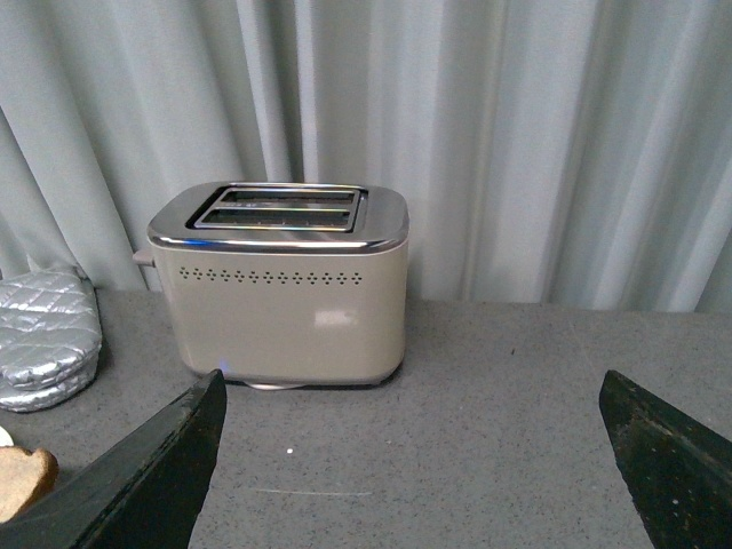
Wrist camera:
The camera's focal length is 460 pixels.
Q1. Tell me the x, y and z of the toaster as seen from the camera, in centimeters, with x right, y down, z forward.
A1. (-7.5, -0.4, 41.0)

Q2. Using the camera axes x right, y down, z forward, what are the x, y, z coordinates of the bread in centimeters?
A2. (-26.8, 15.4, 35.8)

